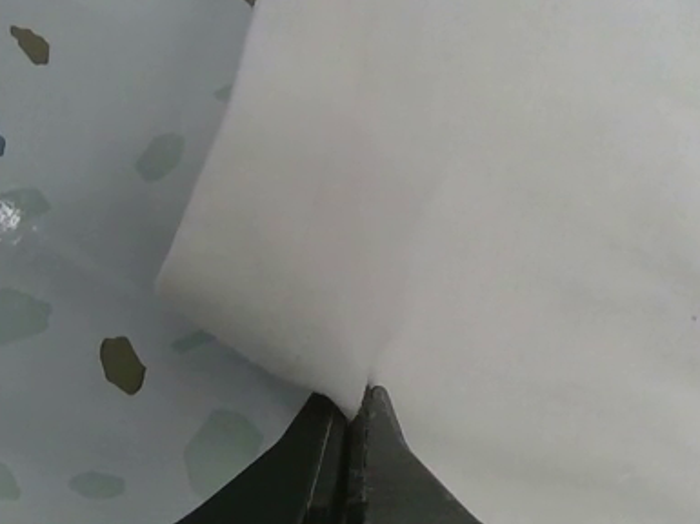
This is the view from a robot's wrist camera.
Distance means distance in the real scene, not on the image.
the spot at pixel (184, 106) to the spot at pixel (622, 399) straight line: 0.139 m
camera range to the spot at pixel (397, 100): 0.159 m
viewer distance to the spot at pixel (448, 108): 0.162 m
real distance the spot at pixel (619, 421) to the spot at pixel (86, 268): 0.145 m
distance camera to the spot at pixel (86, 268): 0.150 m
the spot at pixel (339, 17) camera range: 0.152 m
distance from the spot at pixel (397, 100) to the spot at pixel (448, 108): 0.012 m
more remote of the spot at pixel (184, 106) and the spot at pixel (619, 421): the spot at pixel (619, 421)
